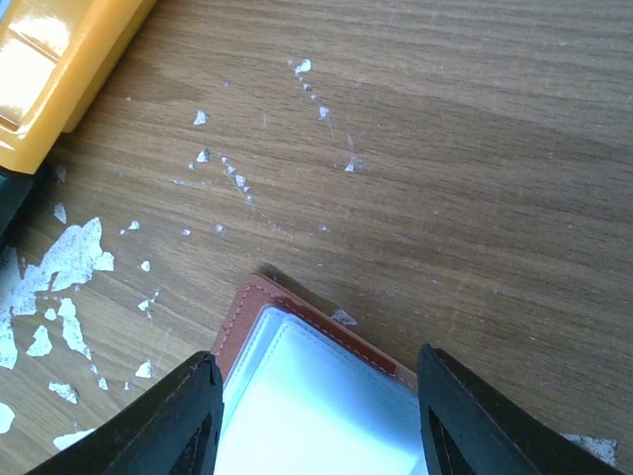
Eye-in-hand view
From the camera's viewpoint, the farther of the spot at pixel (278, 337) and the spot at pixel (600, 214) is the spot at pixel (278, 337).
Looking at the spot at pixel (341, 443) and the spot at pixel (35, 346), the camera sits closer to the spot at pixel (341, 443).
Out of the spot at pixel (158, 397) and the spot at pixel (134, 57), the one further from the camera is the spot at pixel (134, 57).
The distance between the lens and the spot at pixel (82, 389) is 6.7 inches.
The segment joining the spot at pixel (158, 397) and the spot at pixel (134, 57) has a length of 5.9 inches.
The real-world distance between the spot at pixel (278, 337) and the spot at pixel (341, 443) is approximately 1.4 inches.
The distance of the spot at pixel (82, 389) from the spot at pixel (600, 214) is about 8.0 inches.
